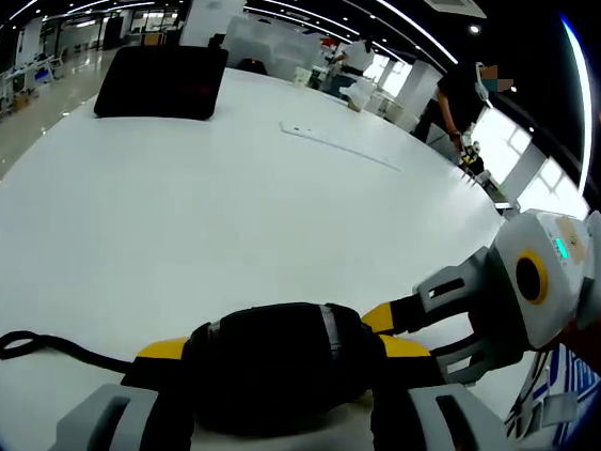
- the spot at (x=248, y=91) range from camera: 54 cm
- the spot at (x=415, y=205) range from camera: 41 cm
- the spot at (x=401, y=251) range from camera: 28 cm
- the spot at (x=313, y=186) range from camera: 30 cm
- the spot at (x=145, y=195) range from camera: 19 cm
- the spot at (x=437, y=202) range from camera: 49 cm
